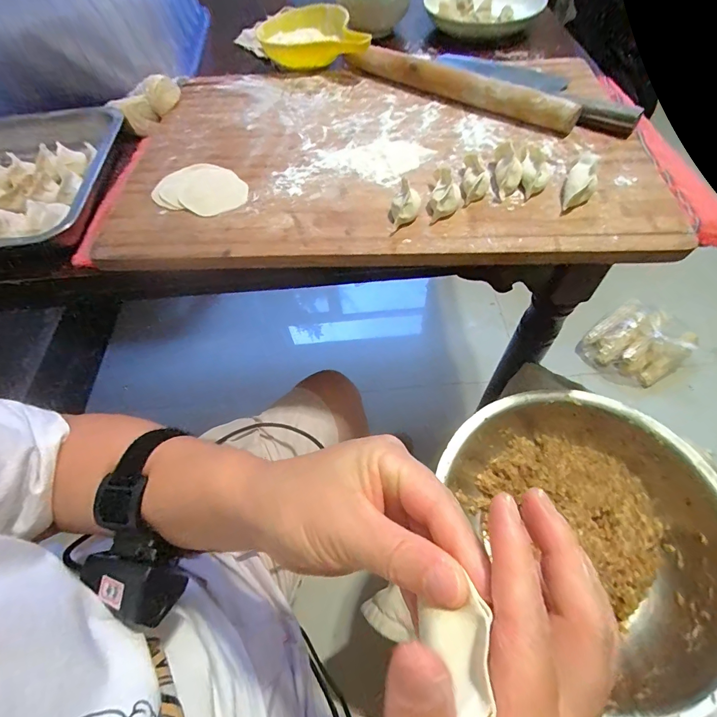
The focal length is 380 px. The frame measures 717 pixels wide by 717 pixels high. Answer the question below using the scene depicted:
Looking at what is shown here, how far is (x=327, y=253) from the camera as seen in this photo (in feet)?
1.212

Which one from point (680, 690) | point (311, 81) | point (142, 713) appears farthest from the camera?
point (311, 81)

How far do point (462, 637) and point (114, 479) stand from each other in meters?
0.224

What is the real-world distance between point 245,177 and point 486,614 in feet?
1.535

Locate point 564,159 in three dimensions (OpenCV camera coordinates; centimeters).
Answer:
(23.2, -22.5, 42.3)

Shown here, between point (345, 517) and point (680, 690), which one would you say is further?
point (680, 690)

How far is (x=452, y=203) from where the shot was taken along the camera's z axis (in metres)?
0.372

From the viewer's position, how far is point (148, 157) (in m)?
0.488

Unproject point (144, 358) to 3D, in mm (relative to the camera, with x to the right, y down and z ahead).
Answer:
(-788, -2, 1404)

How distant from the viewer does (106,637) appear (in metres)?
0.220

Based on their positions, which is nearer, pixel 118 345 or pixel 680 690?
pixel 680 690

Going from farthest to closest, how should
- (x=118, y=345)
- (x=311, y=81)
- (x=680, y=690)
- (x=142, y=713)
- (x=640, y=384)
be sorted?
(x=118, y=345) > (x=640, y=384) > (x=311, y=81) > (x=680, y=690) > (x=142, y=713)

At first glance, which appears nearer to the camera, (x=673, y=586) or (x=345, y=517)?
(x=345, y=517)

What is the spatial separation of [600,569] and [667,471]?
0.154 m

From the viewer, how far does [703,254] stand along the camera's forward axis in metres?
1.062

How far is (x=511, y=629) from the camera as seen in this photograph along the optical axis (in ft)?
0.422

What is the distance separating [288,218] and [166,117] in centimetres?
30.8

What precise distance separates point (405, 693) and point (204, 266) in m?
0.376

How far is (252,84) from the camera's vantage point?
561 millimetres

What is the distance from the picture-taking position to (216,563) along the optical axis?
372 millimetres

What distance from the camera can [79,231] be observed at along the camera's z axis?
0.423m

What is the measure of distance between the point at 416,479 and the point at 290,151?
43.3 centimetres

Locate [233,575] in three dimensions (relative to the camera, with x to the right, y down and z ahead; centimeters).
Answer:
(-12.2, 21.0, 37.1)
